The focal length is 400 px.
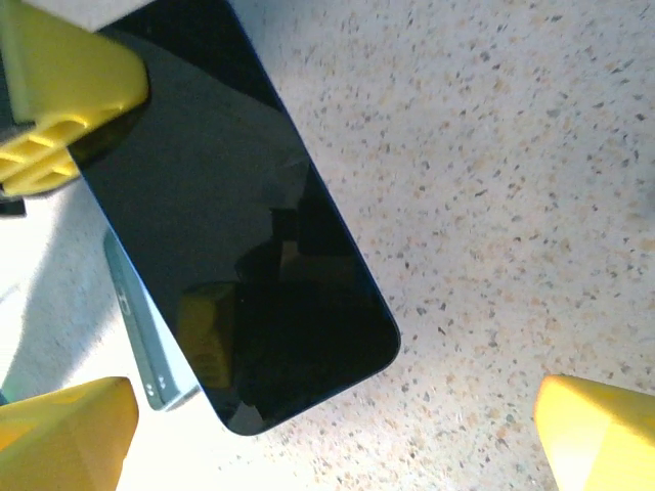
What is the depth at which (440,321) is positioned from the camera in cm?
16.9

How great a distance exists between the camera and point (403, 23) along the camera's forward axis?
196 mm

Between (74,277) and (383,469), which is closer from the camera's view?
(383,469)

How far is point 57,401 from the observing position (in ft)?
0.26

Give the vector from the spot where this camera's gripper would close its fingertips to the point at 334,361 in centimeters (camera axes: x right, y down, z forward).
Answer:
(0.0, 0.1, 3.6)

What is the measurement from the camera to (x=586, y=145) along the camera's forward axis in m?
0.15

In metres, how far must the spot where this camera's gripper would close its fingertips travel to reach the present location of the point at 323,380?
0.04

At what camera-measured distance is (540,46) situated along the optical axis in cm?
16.0

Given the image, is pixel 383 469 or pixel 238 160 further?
pixel 383 469

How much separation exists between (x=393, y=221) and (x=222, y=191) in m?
0.09

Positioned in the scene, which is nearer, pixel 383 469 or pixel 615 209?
pixel 615 209

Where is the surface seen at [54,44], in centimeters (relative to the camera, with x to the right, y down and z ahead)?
(-7.7, -5.7, 11.1)

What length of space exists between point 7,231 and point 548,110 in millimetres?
531

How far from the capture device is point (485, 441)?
15.4 cm

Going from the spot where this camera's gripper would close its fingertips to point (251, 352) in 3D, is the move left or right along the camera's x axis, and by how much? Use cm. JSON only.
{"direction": "left", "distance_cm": 2.7}

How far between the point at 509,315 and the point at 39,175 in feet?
0.59

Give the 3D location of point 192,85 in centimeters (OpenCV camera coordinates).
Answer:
(-4.5, -5.4, 13.1)

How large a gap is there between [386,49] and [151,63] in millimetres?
118

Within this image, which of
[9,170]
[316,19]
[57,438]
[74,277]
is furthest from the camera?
[74,277]

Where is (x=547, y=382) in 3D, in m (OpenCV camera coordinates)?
(0.050, 0.030, 0.090)

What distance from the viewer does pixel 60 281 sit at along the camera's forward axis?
0.36 meters

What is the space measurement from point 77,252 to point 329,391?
0.32m

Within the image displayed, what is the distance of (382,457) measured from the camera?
0.18 meters

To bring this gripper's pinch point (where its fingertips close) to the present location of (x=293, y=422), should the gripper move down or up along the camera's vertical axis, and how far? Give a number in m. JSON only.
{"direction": "down", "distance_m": 0.054}

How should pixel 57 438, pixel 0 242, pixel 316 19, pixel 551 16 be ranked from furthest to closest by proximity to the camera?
pixel 0 242 > pixel 316 19 > pixel 551 16 > pixel 57 438

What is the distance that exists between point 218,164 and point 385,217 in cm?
8.7

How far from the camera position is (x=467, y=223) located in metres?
0.17
